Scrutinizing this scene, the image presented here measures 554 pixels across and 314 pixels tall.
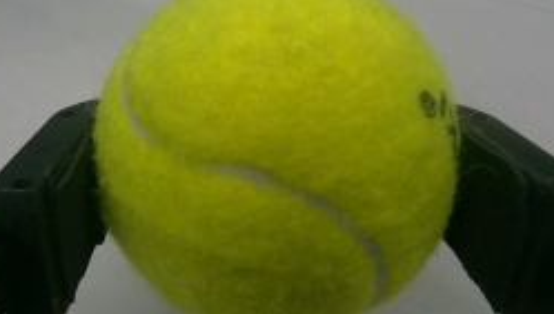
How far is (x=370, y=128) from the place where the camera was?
55 mm

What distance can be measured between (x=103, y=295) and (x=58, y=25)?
0.138 m

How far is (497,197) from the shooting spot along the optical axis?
7.8cm

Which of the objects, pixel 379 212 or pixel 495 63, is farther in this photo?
pixel 495 63

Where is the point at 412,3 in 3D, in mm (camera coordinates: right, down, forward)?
(64, -73, 231)

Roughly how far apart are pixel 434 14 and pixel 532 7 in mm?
46

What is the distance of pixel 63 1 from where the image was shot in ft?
0.748

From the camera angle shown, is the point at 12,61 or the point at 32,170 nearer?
the point at 32,170

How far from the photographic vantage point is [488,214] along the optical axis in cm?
8.0

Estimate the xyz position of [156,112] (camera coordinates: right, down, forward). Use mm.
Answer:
(-14, -5, 56)

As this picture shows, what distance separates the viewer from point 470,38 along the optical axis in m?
0.216

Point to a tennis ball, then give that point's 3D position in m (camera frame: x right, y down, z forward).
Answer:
[274, 152], at (0.000, -0.001, 0.053)

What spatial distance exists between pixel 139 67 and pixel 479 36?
0.639 feet

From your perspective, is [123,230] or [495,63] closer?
[123,230]

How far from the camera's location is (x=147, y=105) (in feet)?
0.186

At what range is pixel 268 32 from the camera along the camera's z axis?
0.055 metres

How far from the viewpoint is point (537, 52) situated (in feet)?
0.697

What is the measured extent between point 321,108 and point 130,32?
18.3 cm
